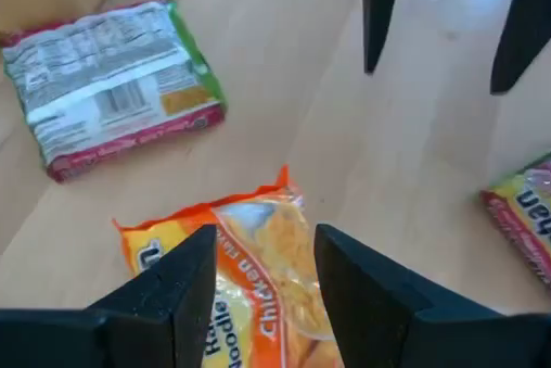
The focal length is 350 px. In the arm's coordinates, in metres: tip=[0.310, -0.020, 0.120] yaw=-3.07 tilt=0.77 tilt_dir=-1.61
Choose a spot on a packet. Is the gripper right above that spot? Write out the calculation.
Packet: pixel (240, 262)
Where the gripper would land: (232, 279)
Gap right in the picture: about 0.005 m
Gap up in the picture: about 0.010 m
Picture right, in the arm's axes = (cos(yaw), sin(yaw)) = (cos(-3.07), sin(-3.07)) = (-0.997, -0.072)
Picture up, in the arm's axes = (-sin(yaw), cos(yaw)) = (0.072, -0.997)
Move = gap right * picture right + gap up * picture up = 0.005 * (-0.997, -0.072) + 0.010 * (0.072, -0.997) = (-0.004, -0.010) m
New position = tip + move = (0.310, -0.020) + (-0.004, -0.010) = (0.306, -0.030) m
Length of the move = sqrt((-0.004)^2 + (-0.010)^2) = 0.011 m
Lined up (within 0.02 m)? 0.011 < 0.02, so yes
